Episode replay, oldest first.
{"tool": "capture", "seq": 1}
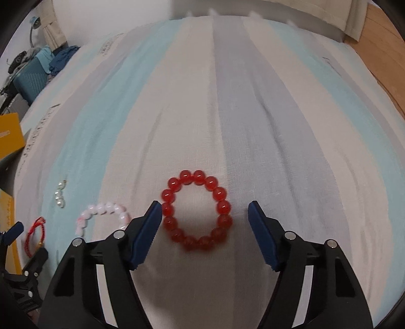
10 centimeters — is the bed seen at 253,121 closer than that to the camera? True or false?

False.

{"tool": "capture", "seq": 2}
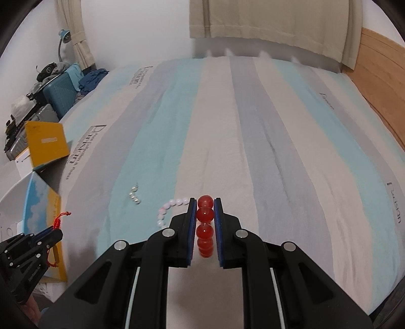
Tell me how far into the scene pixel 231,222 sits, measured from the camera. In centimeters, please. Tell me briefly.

Close to 8.8 centimeters.

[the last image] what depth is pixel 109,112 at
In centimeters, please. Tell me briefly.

The camera is 54.4 centimeters from pixel 109,112.

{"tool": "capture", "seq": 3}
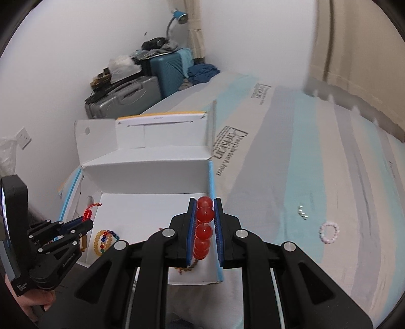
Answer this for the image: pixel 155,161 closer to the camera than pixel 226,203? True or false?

True.

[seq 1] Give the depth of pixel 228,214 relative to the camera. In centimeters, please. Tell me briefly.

Close to 13.6 centimeters.

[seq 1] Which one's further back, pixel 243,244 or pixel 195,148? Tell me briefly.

Looks like pixel 195,148.

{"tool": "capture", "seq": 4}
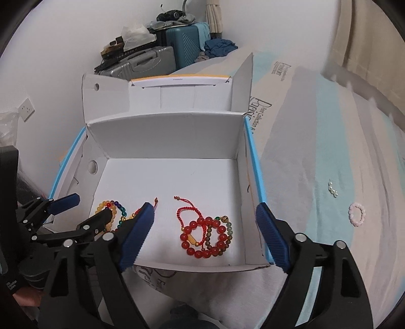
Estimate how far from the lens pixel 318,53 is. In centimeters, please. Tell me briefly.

About 65.7 centimeters from the camera.

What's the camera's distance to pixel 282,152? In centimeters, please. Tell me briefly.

Maybe 35.8 centimeters.

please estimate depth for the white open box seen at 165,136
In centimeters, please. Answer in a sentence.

The white open box seen at 165,136 sits about 29.7 centimeters away.

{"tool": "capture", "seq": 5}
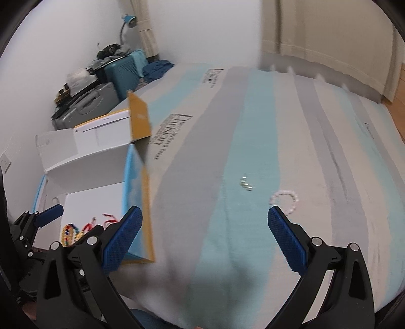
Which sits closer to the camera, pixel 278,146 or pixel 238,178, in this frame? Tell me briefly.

Pixel 238,178, by the look of it.

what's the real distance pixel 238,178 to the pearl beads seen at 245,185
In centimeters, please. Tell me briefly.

Roughly 2.7 centimeters in a straight line.

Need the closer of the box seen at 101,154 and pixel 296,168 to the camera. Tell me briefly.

The box seen at 101,154, I think.

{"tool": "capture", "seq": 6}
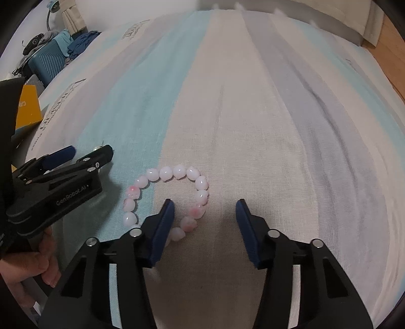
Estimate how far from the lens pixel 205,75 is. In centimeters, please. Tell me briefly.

Around 22.0 centimeters.

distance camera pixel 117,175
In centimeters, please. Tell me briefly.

13.9 centimeters or so.

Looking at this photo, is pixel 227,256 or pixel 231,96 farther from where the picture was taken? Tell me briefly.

Probably pixel 231,96.

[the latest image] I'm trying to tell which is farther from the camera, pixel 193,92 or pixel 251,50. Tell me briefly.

Pixel 251,50 is more distant.

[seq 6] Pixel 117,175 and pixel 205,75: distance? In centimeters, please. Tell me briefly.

Just about 19.4 centimeters.

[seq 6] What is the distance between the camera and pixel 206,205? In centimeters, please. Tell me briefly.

It's 12.2 centimeters away.

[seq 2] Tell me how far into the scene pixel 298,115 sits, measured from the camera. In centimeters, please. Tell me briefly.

Pixel 298,115 sits about 45.2 centimeters away.

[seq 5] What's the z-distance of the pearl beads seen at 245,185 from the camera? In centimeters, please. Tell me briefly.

About 36.2 centimeters from the camera.

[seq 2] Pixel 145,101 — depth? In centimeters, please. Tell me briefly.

56.1 centimeters from the camera.

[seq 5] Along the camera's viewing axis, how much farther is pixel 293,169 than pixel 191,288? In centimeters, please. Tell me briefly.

Roughly 16.2 centimeters.

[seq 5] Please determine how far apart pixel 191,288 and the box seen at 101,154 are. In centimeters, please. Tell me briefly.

approx 34.8 centimeters

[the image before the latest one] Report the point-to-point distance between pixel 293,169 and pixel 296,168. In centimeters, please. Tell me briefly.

About 1.1 centimeters, straight-line.

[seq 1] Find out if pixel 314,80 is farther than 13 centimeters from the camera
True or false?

True.

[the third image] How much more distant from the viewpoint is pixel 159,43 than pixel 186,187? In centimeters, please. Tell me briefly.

41.3 centimeters farther.

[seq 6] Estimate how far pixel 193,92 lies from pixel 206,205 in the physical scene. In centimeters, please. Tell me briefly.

About 15.2 centimeters apart.

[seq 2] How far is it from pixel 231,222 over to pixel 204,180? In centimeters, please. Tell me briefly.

Approximately 21.7 centimeters.

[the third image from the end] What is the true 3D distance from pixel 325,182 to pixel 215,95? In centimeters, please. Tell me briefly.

Around 39.7 centimeters, point to point.

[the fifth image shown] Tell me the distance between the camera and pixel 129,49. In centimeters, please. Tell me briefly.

Roughly 82.2 centimeters from the viewpoint.

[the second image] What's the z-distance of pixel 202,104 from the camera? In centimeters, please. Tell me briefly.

About 50.5 centimeters from the camera.

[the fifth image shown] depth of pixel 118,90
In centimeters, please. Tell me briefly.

84.8 centimeters, roughly.

